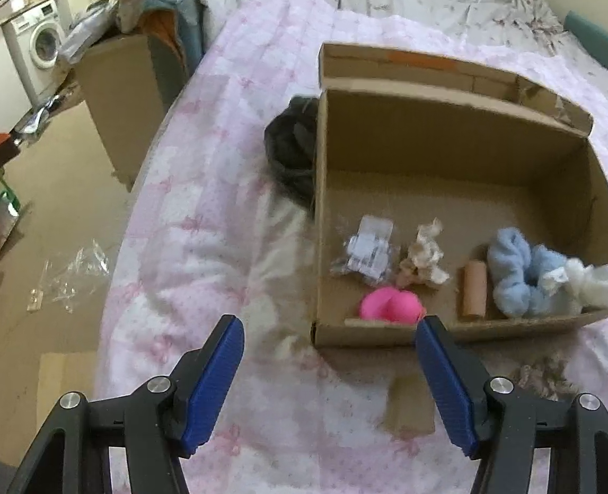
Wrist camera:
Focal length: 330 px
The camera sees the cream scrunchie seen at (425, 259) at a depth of 24.9 cm.
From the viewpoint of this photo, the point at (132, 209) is 35.9 cm away.
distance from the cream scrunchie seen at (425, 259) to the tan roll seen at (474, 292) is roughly 6.4 cm
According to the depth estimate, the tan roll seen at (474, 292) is 26.2 cm from the camera.
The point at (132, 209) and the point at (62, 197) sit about 114.5 cm from each other.
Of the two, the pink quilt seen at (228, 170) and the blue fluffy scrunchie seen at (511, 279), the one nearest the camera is the blue fluffy scrunchie.
